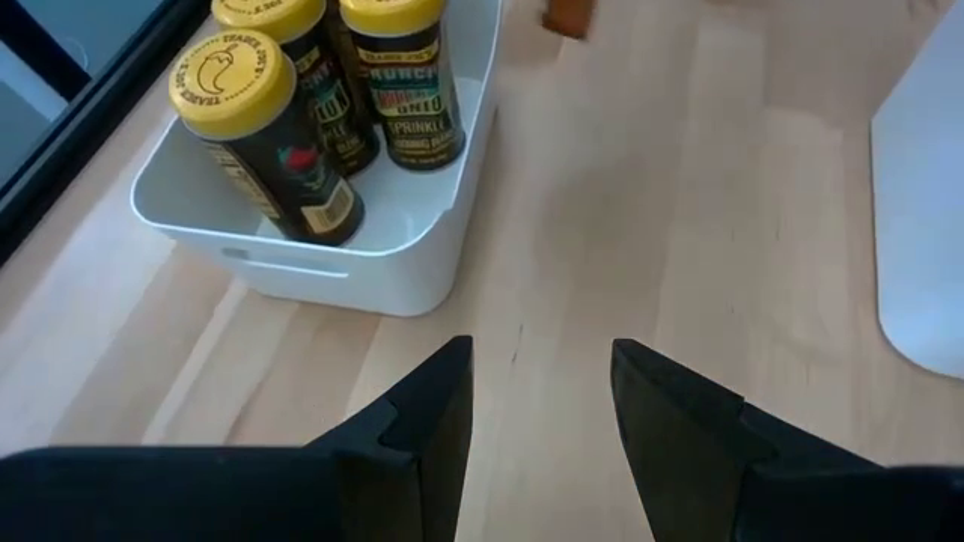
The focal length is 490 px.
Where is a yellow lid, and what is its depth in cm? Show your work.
Position in the image: (232, 76)
Opposite edges: (179, 115), (282, 55)
Span in pixels = sqrt((282 - 179)^2 + (115 - 55)^2) = 119 px
True span: about 4.6 cm
Distance from the camera = focal length * true span / span in pixels = 490 * 4.6 / 119 = 18.9 cm
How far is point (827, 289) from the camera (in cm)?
25.4
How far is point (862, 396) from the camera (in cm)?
22.9
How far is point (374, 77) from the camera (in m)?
0.240
